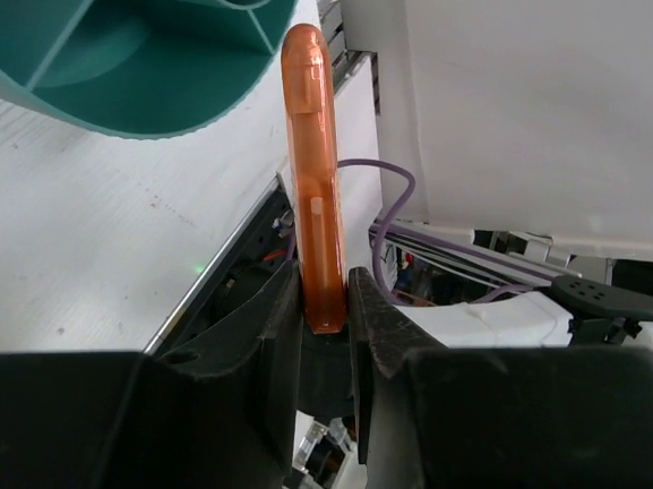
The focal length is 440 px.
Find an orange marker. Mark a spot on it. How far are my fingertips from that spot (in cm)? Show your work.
Where the fingertips would meet: at (326, 272), depth ≈ 14.9 cm
Orange marker: at (303, 58), depth ≈ 10.9 cm
Forward = object depth - fingertip depth = 10.9 - 14.9 = -4.0 cm
Right of the fingertips ≈ -0.4 cm
Down from the fingertips ≈ -5.7 cm
Straight-line distance = sqrt(forward^2 + right^2 + down^2) = sqrt((-4.0)^2 + (-0.4)^2 + (-5.7)^2) = 7.0 cm
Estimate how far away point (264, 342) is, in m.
0.082
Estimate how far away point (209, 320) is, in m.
0.362
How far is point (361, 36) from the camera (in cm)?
48.2
